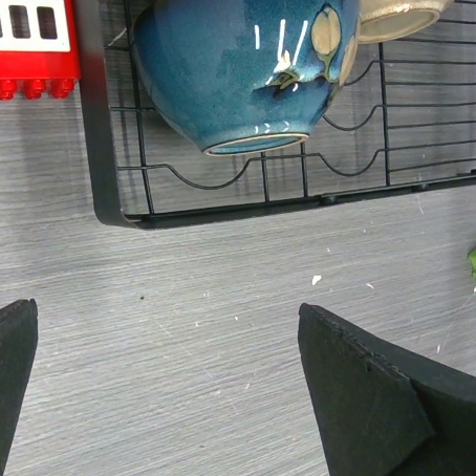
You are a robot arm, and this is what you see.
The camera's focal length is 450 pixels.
How far in the gripper's pointing direction does the dark blue bowl located at (233, 63) lie beyond the fingertips?
114 mm

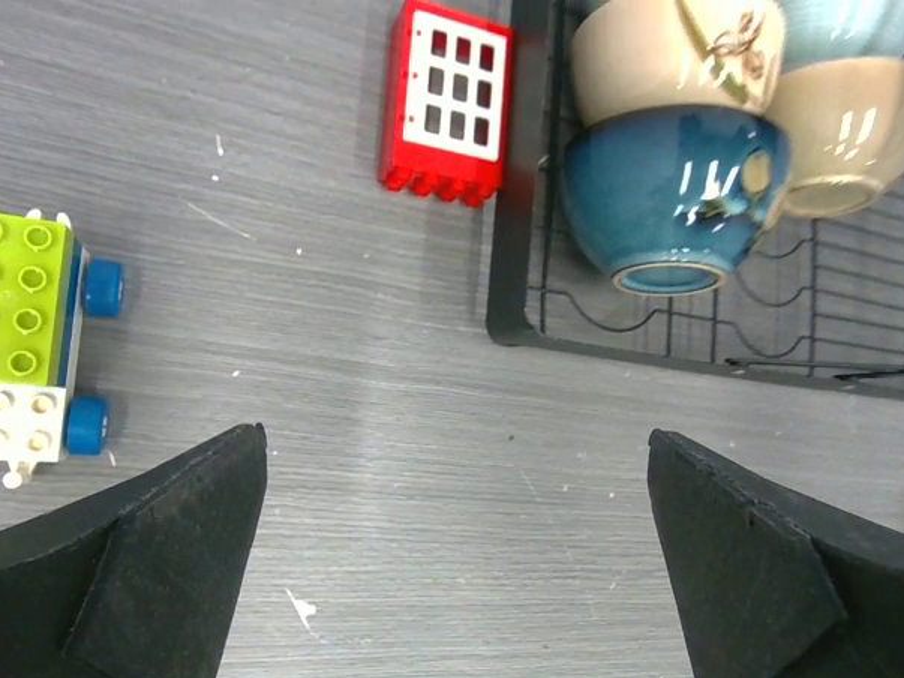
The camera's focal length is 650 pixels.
How far in the gripper's pointing direction does the lime brick car located at (17, 332) lie beyond the fingertips?
81 mm

